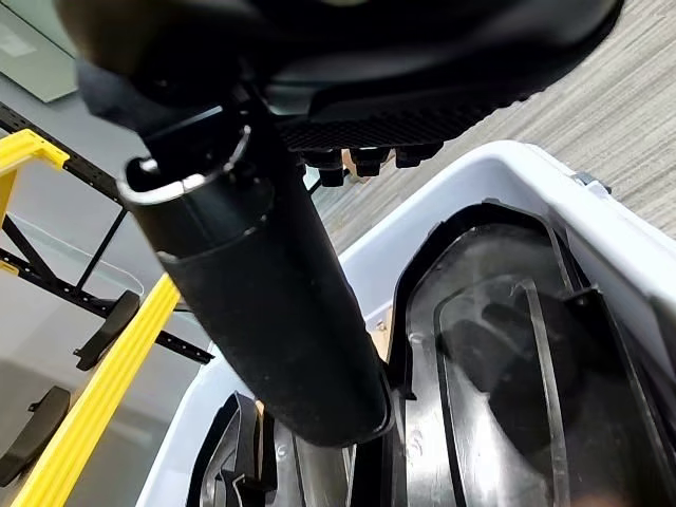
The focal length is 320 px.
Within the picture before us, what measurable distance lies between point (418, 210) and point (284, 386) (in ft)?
0.89

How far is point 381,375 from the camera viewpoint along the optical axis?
9.6 centimetres

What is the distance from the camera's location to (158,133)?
0.05 metres

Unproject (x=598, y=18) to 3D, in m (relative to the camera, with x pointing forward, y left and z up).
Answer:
(0.043, -0.036, 0.033)

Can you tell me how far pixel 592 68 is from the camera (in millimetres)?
955

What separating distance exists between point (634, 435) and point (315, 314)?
128mm

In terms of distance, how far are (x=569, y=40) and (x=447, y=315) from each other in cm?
20.8

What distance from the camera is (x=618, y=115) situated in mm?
786

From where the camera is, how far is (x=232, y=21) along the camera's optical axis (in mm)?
45

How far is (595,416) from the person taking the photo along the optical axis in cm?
12.6

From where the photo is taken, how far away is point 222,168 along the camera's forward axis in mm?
54

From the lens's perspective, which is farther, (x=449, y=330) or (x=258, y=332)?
(x=449, y=330)

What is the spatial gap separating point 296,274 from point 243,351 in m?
0.02

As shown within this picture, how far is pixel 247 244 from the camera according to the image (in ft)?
0.19

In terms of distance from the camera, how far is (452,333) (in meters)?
0.22

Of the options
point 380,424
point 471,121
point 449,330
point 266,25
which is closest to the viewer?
point 266,25

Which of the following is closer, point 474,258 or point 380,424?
point 380,424

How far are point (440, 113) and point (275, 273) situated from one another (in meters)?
0.04

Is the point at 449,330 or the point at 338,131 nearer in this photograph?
the point at 338,131

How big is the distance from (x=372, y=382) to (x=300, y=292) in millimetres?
39

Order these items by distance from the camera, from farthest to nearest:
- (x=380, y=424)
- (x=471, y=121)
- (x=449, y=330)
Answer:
(x=449, y=330)
(x=380, y=424)
(x=471, y=121)

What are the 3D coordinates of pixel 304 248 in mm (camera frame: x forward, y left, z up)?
(65, 6, 3)

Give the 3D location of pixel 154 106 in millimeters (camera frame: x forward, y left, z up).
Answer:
(52, 29, 25)
